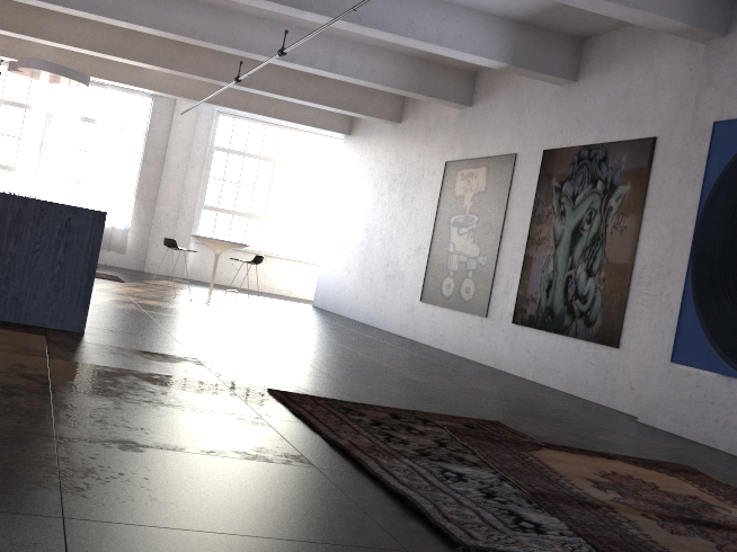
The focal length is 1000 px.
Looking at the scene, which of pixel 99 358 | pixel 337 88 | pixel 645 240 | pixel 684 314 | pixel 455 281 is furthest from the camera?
pixel 337 88

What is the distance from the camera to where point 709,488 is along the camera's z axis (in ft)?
18.6

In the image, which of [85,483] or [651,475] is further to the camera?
[651,475]

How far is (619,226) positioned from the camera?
402 inches

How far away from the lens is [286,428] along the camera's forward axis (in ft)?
16.9

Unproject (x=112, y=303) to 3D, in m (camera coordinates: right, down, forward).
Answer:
(-2.87, 0.31, 11.11)

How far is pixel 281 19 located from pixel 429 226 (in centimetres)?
384

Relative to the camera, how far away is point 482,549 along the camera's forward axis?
340 cm

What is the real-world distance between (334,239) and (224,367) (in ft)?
40.6

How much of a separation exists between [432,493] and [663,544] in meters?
0.93

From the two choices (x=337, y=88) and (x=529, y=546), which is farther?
(x=337, y=88)

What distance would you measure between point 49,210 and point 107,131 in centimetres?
1388

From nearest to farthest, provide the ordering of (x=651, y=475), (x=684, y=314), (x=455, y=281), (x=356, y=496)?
(x=356, y=496)
(x=651, y=475)
(x=684, y=314)
(x=455, y=281)

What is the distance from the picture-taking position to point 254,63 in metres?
16.2

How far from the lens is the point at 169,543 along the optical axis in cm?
287

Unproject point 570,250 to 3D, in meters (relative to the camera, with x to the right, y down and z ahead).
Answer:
(2.22, -0.28, 11.03)

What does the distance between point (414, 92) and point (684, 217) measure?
594 cm

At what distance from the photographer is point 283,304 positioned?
18.2 m

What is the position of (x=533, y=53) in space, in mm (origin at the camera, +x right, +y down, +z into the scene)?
(1875, -2535, 11360)

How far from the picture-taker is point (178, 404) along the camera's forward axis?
207 inches

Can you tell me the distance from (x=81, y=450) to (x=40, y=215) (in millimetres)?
4151

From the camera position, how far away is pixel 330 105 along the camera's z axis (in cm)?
1662

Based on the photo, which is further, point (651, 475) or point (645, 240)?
point (645, 240)
